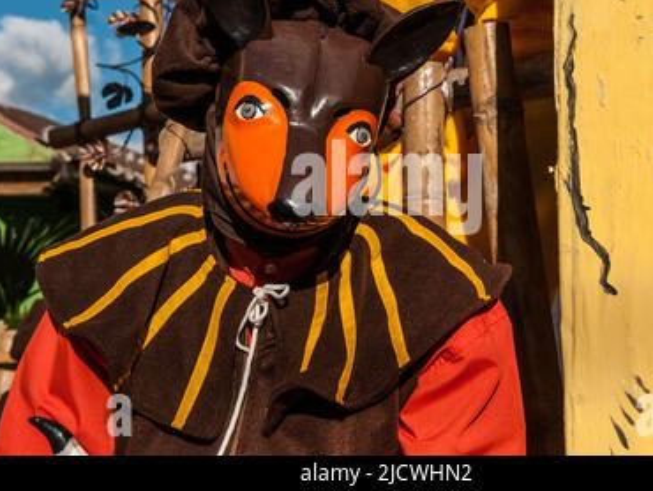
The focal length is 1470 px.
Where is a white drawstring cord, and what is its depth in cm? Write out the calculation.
Location: (249, 348)
Edge pixels: (221, 454), (267, 285)
Apparent size = √((267 - 221)² + (454 - 285)²) = 175 px
Real size ≈ 20.5 cm
Depth = focal length · real size / apparent size = 1470 · 20.5 / 175 = 172.2 cm
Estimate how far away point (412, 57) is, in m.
1.782
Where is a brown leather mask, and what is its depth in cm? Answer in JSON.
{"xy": [300, 92], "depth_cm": 167.2}
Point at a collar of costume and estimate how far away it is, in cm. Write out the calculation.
Location: (203, 309)
Edge pixels: (52, 313), (500, 292)
Apparent size = √((500 - 52)² + (313 - 292)²) = 448 px
Real size ≈ 52.3 cm
Depth = focal length · real size / apparent size = 1470 · 52.3 / 448 = 171.6 cm
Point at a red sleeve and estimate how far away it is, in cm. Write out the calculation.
Location: (468, 394)
Edge pixels: (440, 454), (505, 311)
Apparent size = √((505 - 440)² + (454 - 311)²) = 157 px
Real size ≈ 18.1 cm
Depth = focal length · real size / apparent size = 1470 · 18.1 / 157 = 169.5 cm
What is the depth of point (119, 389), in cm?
170.7
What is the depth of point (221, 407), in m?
1.682
